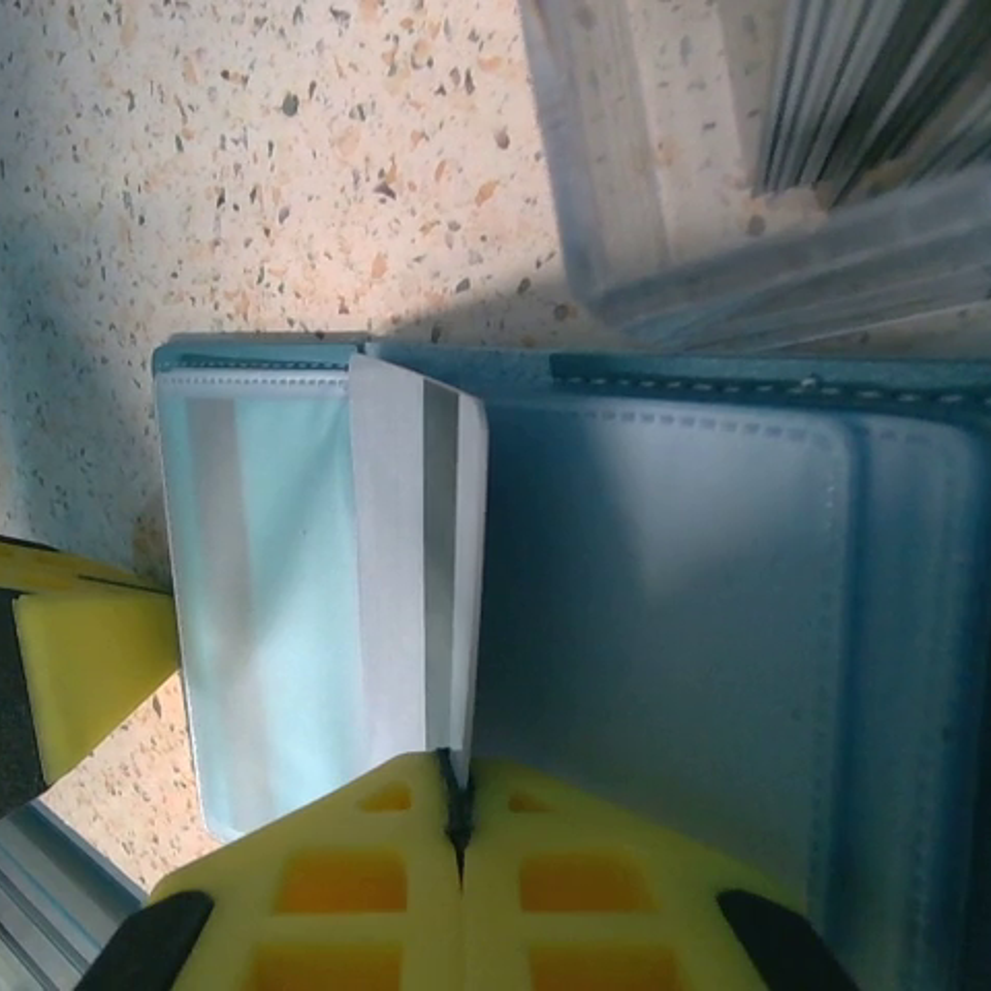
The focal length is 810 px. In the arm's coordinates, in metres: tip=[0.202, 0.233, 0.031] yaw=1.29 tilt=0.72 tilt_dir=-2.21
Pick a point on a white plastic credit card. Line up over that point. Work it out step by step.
White plastic credit card: at (407, 558)
Spot straight below the gripper: (533, 753)
Error right in the image ≈ -0.014 m
Error up in the image ≈ 0.025 m
Image right, in the arm's axes = (cos(yaw), sin(yaw)) = (cos(1.29), sin(1.29)) = (0.277, 0.961)
Image up, in the arm's axes = (-sin(yaw), cos(yaw)) = (-0.961, 0.277)
Move = error right × image right + error up × image up = -0.014 × (0.277, 0.961) + 0.025 × (-0.961, 0.277) = (-0.028, -0.007) m
New position = tip + move = (0.202, 0.233) + (-0.028, -0.007) = (0.174, 0.226) m
Length of the move = √((-0.028)² + (-0.007)²) = 0.029 m
Lined up before the move (within 0.02 m)? 0.029 ≥ 0.02, so no
